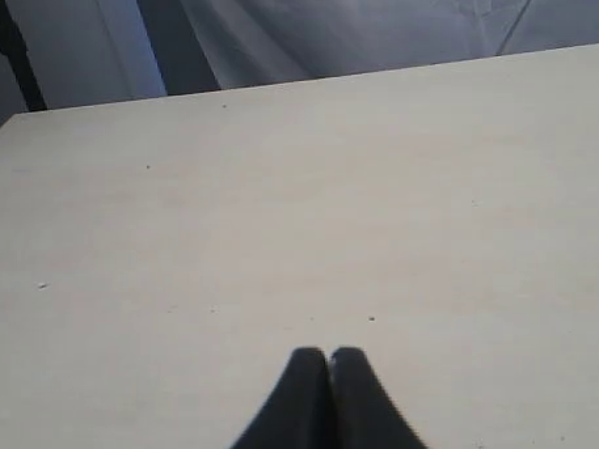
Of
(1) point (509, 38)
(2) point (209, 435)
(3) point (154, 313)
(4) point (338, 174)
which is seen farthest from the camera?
(1) point (509, 38)

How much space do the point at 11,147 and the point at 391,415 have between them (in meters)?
0.658

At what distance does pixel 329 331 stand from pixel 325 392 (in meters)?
0.273

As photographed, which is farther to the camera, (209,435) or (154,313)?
(154,313)

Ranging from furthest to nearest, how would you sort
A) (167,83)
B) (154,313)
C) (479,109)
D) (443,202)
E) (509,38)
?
1. (167,83)
2. (509,38)
3. (479,109)
4. (443,202)
5. (154,313)

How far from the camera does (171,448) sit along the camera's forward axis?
1.059 feet

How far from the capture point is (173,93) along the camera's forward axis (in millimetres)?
1036

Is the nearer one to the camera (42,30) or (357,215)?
(357,215)

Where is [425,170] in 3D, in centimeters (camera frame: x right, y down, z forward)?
(9.7, -4.1, 49.2)

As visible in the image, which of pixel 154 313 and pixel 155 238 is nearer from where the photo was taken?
pixel 154 313

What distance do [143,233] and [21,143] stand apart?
0.860 ft

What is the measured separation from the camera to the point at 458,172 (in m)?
0.482

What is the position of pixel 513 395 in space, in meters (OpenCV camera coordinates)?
(0.103, 0.083, 0.311)

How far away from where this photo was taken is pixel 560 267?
1.238 feet

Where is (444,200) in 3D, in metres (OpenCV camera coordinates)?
(0.103, -0.017, 0.454)

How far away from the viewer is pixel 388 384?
0.329 metres

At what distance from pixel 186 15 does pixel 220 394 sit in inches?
28.55

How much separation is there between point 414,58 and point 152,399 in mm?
595

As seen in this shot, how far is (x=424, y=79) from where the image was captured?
63.3 centimetres

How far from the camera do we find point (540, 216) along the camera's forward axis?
0.420 m

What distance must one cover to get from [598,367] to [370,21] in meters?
0.582

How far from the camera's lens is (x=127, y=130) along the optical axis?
25.68 inches

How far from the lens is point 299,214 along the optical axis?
1.549 feet
